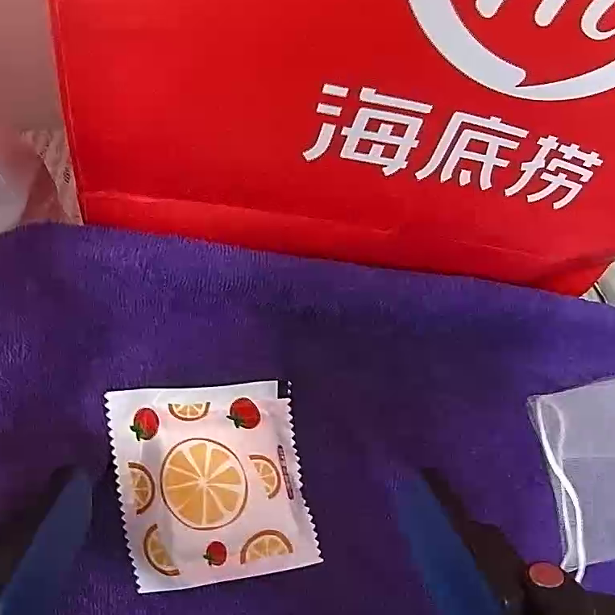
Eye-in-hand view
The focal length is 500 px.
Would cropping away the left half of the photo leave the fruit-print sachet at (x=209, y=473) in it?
no
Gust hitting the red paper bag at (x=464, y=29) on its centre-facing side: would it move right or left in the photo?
right
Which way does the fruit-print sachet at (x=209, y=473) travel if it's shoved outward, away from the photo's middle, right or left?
left
